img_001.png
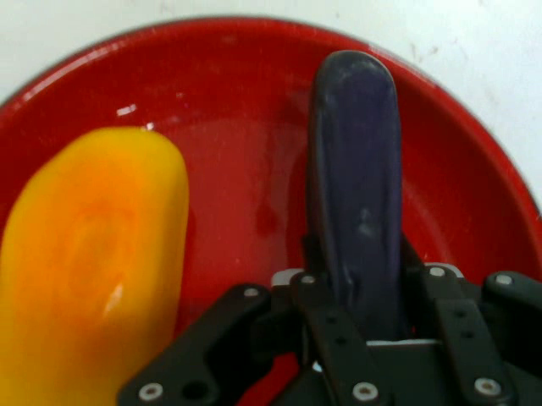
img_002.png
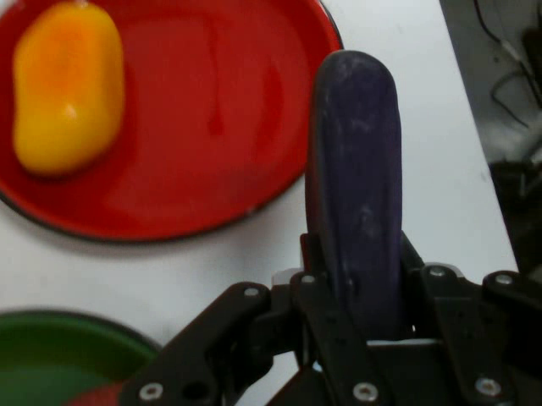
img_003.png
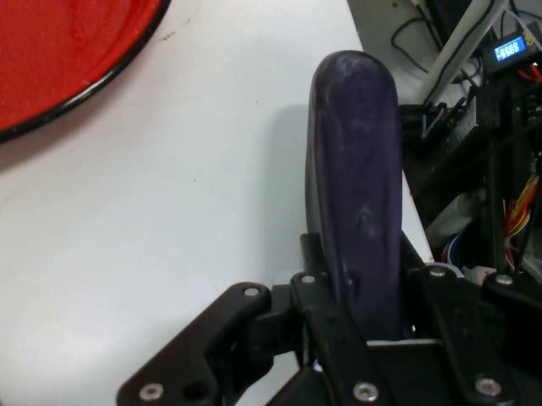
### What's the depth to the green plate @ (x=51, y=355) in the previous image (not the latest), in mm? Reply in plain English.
The depth is 276 millimeters.

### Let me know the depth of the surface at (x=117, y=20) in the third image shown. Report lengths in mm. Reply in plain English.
257 millimeters, roughly.

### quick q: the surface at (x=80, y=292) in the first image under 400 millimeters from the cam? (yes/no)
yes

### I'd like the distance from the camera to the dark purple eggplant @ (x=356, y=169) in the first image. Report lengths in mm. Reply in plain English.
I'd say 174 millimeters.

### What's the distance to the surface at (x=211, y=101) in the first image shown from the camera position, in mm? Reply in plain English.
About 241 millimeters.

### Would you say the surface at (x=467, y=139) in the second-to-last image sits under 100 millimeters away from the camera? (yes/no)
no

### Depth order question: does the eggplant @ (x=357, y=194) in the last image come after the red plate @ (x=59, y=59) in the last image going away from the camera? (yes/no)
no

